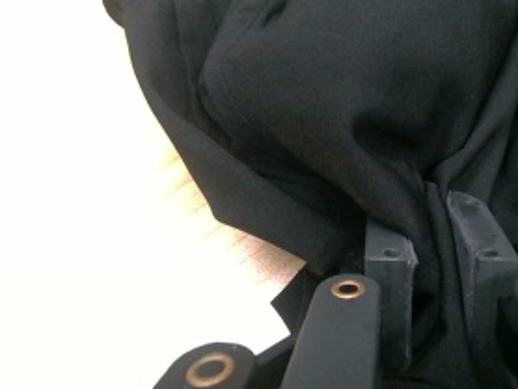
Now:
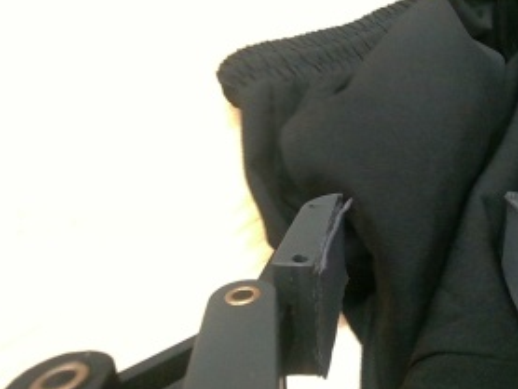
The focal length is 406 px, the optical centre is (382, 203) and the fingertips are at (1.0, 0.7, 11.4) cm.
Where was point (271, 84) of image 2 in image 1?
out of view
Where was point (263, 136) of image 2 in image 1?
[166, 75]
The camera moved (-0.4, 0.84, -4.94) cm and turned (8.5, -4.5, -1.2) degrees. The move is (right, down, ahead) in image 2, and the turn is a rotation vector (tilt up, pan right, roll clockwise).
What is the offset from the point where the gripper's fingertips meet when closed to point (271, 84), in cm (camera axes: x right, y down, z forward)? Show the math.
Same point in image 1: out of view, so can't triangulate
Estimated depth ≈ 20.2 cm
Right of the camera = (x − centre x) × depth ÷ focal length = (271 − 382) × 20.2 ÷ 406 = -5.5 cm
Down from the camera = (y − centre y) × depth ÷ focal length = (84 − 203) × 20.2 ÷ 406 = -5.9 cm
From the fingertips = (right, down, depth) − fingertips = (-5.5, -5.9, 20.2) − (1.0, 0.7, 11.4) = (-6.5, -6.6, 8.8) cm
Between the fingers? no
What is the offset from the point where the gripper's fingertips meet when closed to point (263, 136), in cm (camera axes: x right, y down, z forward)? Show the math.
Same point in image 1: (166, 75)
Lens distortion: small
With the camera's turn undone = (166, 75) rotated by (-8.5, 4.5, 1.2) degrees = (214, 138)
Disparity in x = 214 − 263 = -49 px
Pixels from centre = 214 − 382 = -168 px
Depth = (focal length × move right − pixels from centre × move ahead) ÷ disparity = (406 × (-0.4) − (-168) × (-4.94)) ÷ (-49) = (-162.4 − 829.92) ÷ (-49) = -992.32 ÷ (-49) = 20.3 cm
Right of the camera = (x − centre x) × depth ÷ focal length = (263 − 382) × 20.3 ÷ 406 = -6.0 cm
Down from the camera = (y − centre y) × depth ÷ focal length = (136 − 203) × 20.3 ÷ 406 = -3.4 cm
From the fingertips = (right, down, depth) − fingertips = (-6.0, -3.4, 20.3) − (1.0, 0.7, 11.4) = (-7.0, -4.1, 8.9) cm
Between the fingers? no
